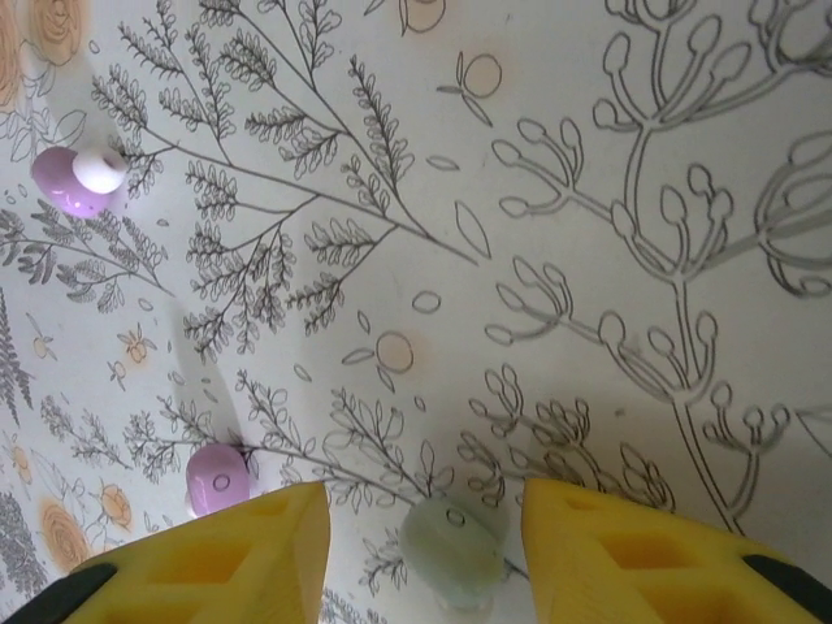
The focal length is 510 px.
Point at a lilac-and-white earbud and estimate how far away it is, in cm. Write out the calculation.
Position in the image: (81, 178)
Opposite edges: (37, 156), (113, 193)
Apparent size = sqrt((113 - 37)^2 + (193 - 156)^2) = 85 px
Actual size ≈ 2.2 cm
Distance = focal length * actual size / apparent size = 510 * 2.2 / 85 = 13.2 cm
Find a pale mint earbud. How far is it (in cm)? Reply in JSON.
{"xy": [449, 553], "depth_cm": 9.8}
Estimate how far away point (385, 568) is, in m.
0.12
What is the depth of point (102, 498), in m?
0.19
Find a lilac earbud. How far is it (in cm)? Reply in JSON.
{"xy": [217, 477], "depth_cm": 12.9}
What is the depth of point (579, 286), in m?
0.08
